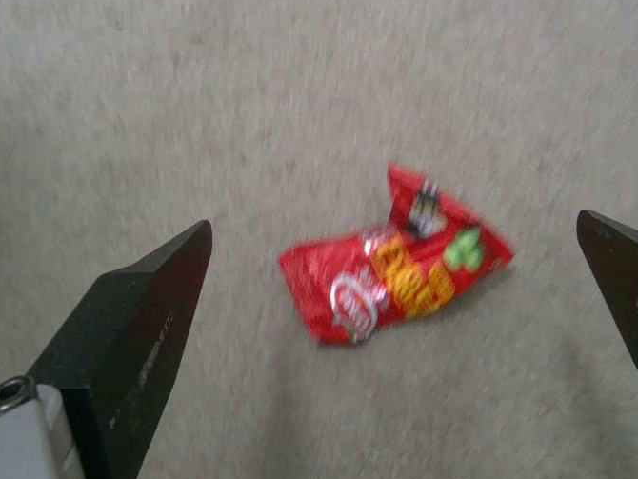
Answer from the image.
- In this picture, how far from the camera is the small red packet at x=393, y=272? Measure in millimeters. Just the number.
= 160
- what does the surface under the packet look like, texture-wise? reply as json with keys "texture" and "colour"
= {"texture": "speckled, carpet-like", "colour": "greyish beige"}
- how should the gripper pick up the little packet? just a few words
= gently, pinching across its middle
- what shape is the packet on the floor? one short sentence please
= it's a crumpled, roughly rectangular pouch with one end bent upward.
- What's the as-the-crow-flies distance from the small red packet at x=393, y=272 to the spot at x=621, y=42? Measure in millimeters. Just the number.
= 166
